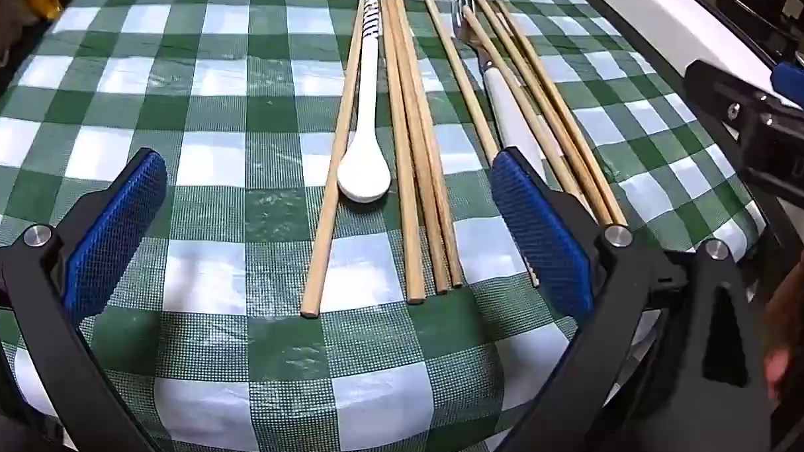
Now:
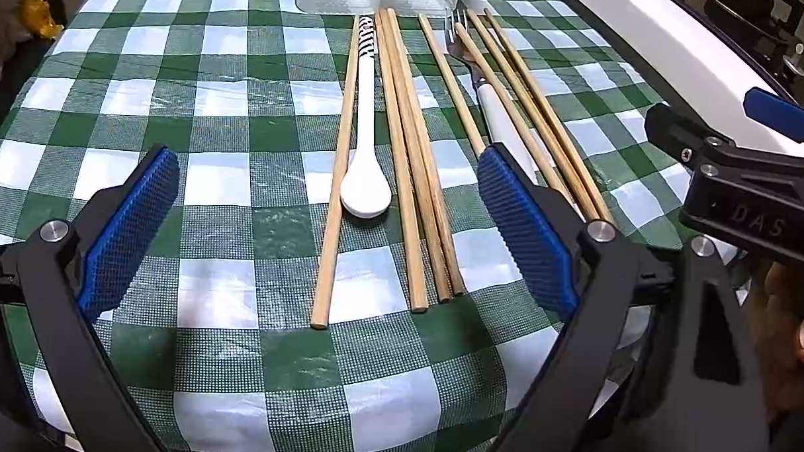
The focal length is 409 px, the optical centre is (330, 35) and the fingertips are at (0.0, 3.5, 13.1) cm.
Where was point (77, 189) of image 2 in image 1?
[69, 167]
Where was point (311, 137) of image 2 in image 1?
[310, 118]
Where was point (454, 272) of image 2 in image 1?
[454, 262]
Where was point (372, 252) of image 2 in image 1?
[368, 238]
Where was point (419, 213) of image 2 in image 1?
[420, 199]
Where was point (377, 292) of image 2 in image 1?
[372, 281]
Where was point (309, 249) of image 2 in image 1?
[303, 233]
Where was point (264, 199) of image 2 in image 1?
[259, 180]
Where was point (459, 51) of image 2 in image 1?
[466, 35]
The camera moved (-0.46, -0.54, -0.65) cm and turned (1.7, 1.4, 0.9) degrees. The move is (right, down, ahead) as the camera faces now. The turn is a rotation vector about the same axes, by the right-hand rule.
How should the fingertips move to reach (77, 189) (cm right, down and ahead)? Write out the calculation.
Same point in image 1: (69, 167)
Lens distortion: significant, but it mostly cancels in the depth
With the camera's turn undone = (69, 167) rotated by (-1.7, -1.4, -0.9) degrees = (54, 187)
Parallax in x = 54 - 77 = -23 px
Pixels from centre = 54 - 330 = -276 px
Depth = (focal length * move right - pixels from centre * move ahead) / parallax = (409 * (-0.46) - (-276) * (-0.65)) / (-23) = (-188.14 - 179.4) / (-23) = -367.54 / (-23) = 16.0 cm
Right of the camera: about -12.3 cm
Down from the camera: about 7.5 cm
From the fingertips = (right, down, depth) - fingertips = (-12.3, 7.5, 16.0) - (0.0, 3.5, 13.1) = (-12.3, 4.0, 2.9) cm
Would closing now pinch that exact spot? no
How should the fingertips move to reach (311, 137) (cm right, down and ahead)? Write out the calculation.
Same point in image 1: (310, 118)
Lens distortion: small
With the camera's turn undone = (310, 118) rotated by (-1.7, -1.4, -0.9) degrees = (301, 131)
Parallax in x = 301 - 311 = -10 px
Pixels from centre = 301 - 330 = -29 px
Depth = (focal length * move right - pixels from centre * move ahead) / parallax = (409 * (-0.46) - (-29) * (-0.65)) / (-10) = (-188.14 - 18.85) / (-10) = -206.99 / (-10) = 20.7 cm
Right of the camera = (x - centre x) * depth / focal length = (311 - 330) * 20.7 / 409 = -1.0 cm
Down from the camera = (y - centre y) * depth / focal length = (137 - 35) * 20.7 / 409 = 5.2 cm
From the fingertips = (right, down, depth) - fingertips = (-1.0, 5.2, 20.7) - (0.0, 3.5, 13.1) = (-1.0, 1.7, 7.6) cm
Would closing now pinch that exact spot? no
